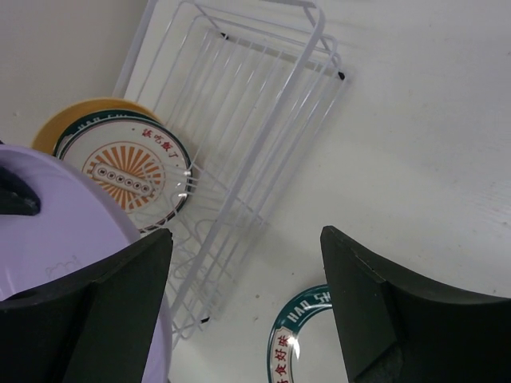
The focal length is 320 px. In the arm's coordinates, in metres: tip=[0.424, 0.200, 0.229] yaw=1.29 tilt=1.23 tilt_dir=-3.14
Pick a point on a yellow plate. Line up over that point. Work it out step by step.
Yellow plate: at (45, 141)
Spot straight below the gripper: (383, 254)
Error right in the picture ≈ -0.343 m
Error up in the picture ≈ 0.149 m
Picture right, in the arm's axes = (cos(yaw), sin(yaw)) = (cos(1.29), sin(1.29)) = (0.277, 0.961)
Picture up, in the arm's axes = (-sin(yaw), cos(yaw)) = (-0.961, 0.277)
Move = error right × picture right + error up × picture up = -0.343 × (0.277, 0.961) + 0.149 × (-0.961, 0.277) = (-0.238, -0.288) m
New position = tip + move = (0.424, 0.200) + (-0.238, -0.288) = (0.186, -0.088) m
Distance to move = √((-0.238)² + (-0.288)²) = 0.374 m
Lined up already (within 0.02 m)? 0.374 ≥ 0.02, so no
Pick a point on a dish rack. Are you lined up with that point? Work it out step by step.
Dish rack: at (243, 87)
Spot straight below the gripper: (383, 254)
Error right in the picture ≈ -0.168 m
Error up in the picture ≈ 0.246 m
Picture right, in the arm's axes = (cos(yaw), sin(yaw)) = (cos(1.29), sin(1.29)) = (0.277, 0.961)
Picture up, in the arm's axes = (-sin(yaw), cos(yaw)) = (-0.961, 0.277)
Move = error right × picture right + error up × picture up = -0.168 × (0.277, 0.961) + 0.246 × (-0.961, 0.277) = (-0.283, -0.093) m
New position = tip + move = (0.424, 0.200) + (-0.283, -0.093) = (0.141, 0.107) m
Distance to move = √((-0.283)² + (-0.093)²) = 0.298 m
Lined up (within 0.02 m)? 0.298 ≥ 0.02, so no
